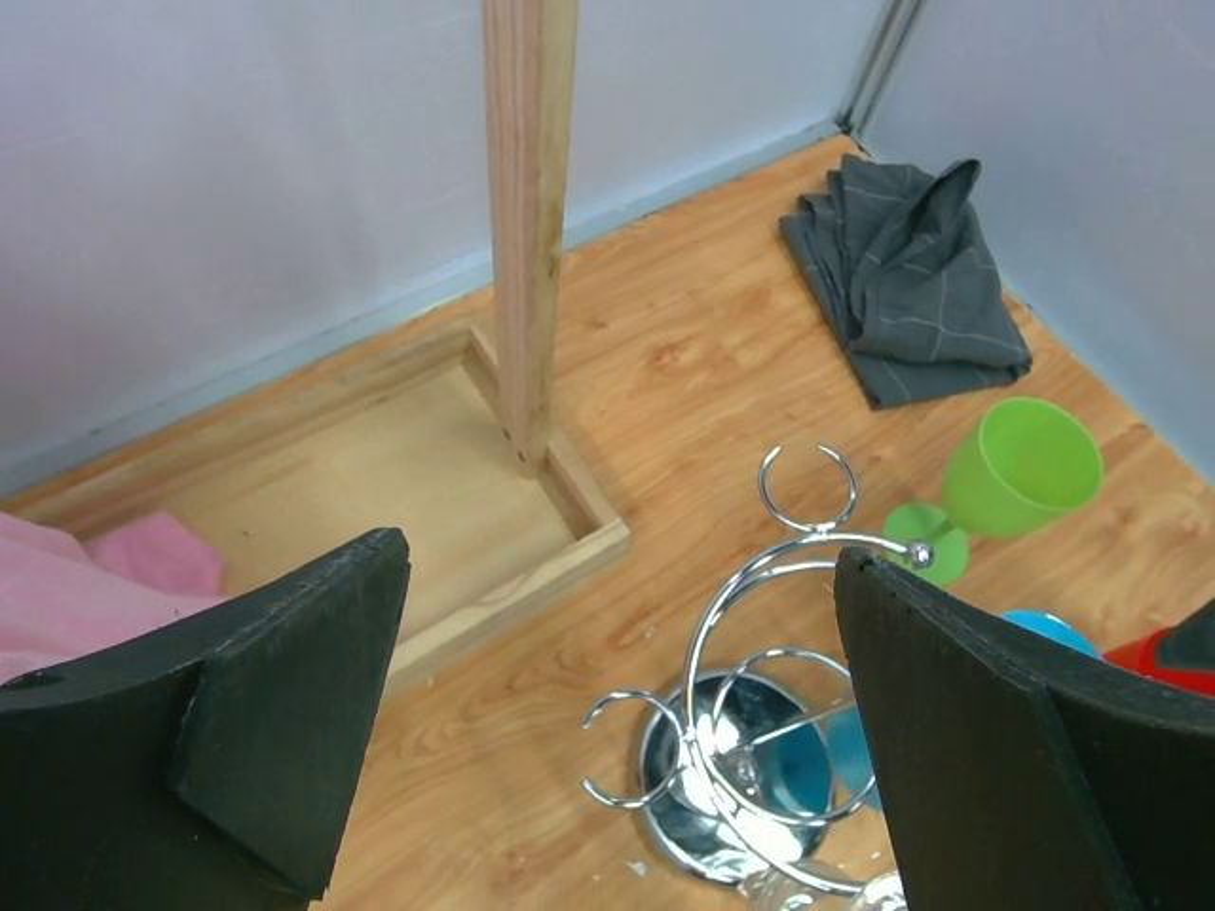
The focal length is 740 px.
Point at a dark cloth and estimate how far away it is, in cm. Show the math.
Location: (893, 255)
Opposite edges: (818, 299), (990, 253)
Apparent size = sqrt((990 - 818)^2 + (299 - 253)^2) = 178 px
Real size: about 18.1 cm
Depth = focal length * real size / apparent size = 740 * 18.1 / 178 = 75.2 cm
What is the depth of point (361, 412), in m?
0.62
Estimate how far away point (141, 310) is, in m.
0.54
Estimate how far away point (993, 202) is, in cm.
79.7
